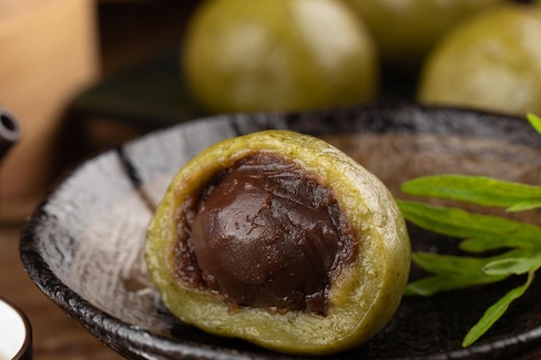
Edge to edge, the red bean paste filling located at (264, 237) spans 4.0 centimeters.
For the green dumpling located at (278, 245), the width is 5.8 centimeters.
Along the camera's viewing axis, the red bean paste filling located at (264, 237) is 36.5 centimeters out.
